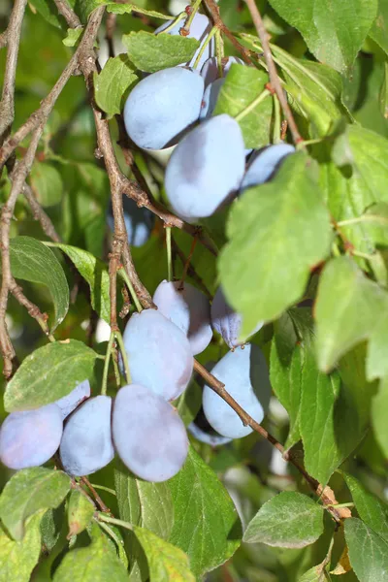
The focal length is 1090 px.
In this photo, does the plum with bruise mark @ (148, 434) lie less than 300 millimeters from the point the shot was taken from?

no

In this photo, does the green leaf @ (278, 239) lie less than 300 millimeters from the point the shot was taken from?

no

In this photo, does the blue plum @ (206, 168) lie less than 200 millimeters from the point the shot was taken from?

no

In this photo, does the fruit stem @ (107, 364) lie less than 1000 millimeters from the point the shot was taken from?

yes

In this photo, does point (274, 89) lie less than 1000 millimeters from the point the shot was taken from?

yes

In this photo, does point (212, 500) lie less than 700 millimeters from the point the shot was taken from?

yes

